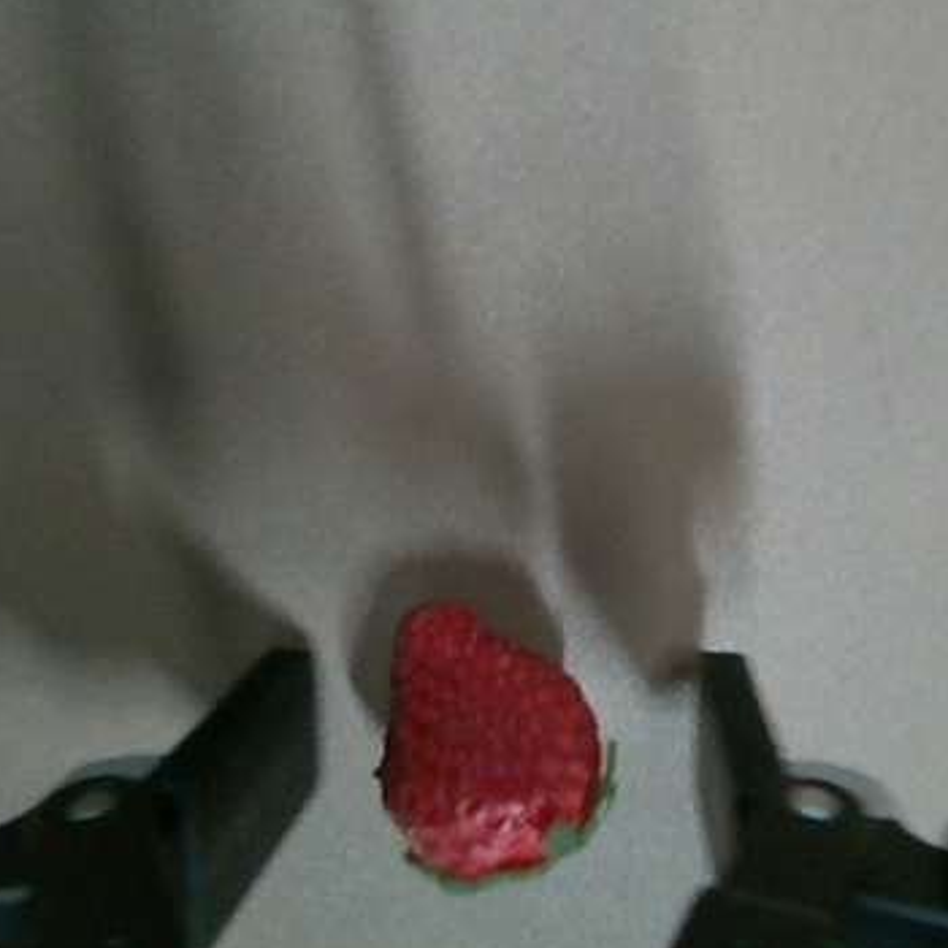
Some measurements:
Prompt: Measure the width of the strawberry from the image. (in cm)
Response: 2.8 cm

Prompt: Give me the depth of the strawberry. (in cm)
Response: 13.2 cm

